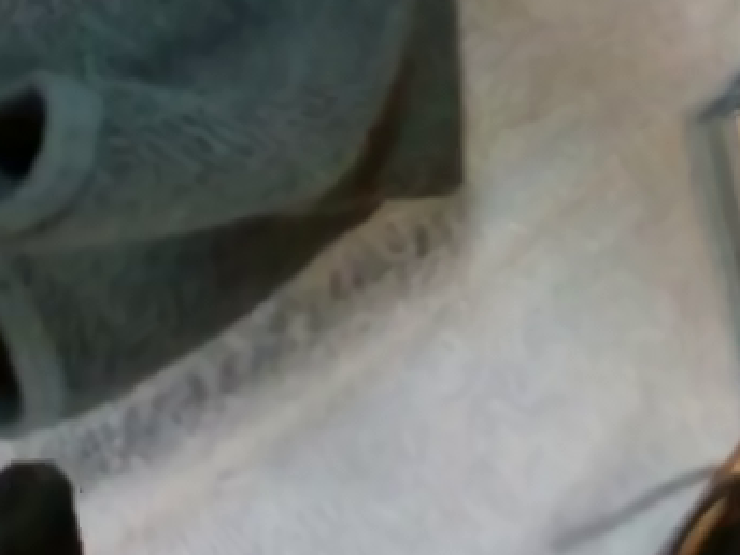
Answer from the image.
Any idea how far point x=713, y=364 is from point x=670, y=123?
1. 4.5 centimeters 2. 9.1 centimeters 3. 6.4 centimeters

2

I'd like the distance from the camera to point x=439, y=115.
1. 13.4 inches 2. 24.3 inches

1

